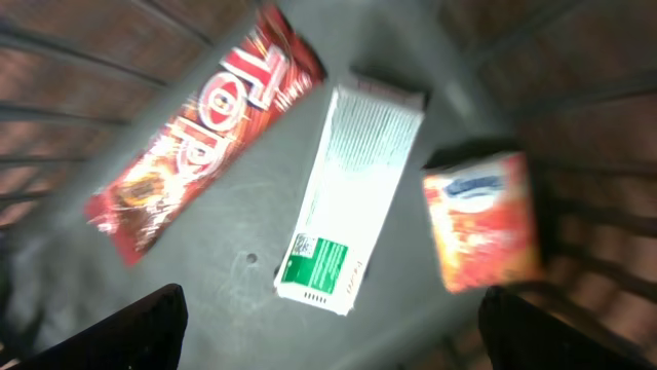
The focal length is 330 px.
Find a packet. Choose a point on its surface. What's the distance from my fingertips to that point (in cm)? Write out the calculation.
Where the fingertips would meet: pixel (328, 303), depth ≈ 9.5 cm
Packet: pixel (270, 71), depth ≈ 18.5 cm
Ahead = object depth - fingertip depth = 18.5 - 9.5 = 9.0 cm
Right of the fingertips ≈ -3.3 cm
Down from the fingertips ≈ -9.7 cm
Total distance = √(ahead² + right² + down²) = √(9.0² + (-3.3)² + (-9.7)²) = 13.6 cm
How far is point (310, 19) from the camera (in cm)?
19.1
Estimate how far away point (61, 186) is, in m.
0.211
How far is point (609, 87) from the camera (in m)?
0.121
